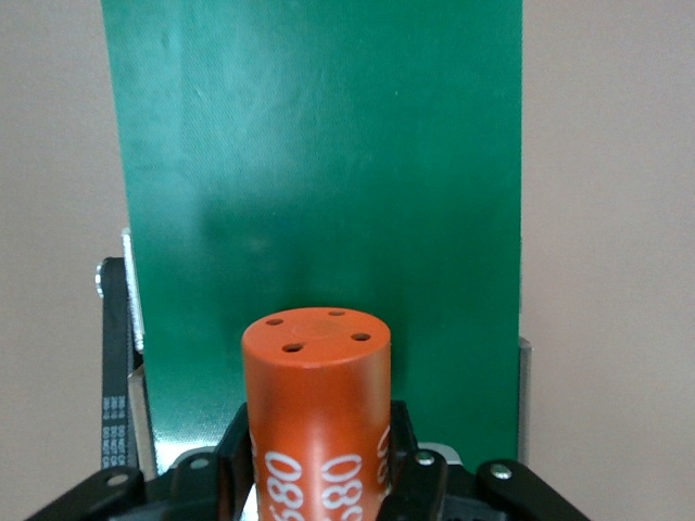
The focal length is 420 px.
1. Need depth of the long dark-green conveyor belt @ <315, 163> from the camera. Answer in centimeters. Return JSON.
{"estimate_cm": 15.4}
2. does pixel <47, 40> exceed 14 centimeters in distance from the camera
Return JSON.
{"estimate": true}
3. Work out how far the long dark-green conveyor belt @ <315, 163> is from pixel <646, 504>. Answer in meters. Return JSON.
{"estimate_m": 0.308}
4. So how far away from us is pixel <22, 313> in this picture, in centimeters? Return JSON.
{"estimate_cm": 21.9}
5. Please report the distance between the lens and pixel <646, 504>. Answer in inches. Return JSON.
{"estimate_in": 10.8}
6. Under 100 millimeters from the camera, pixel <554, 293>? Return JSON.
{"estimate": false}
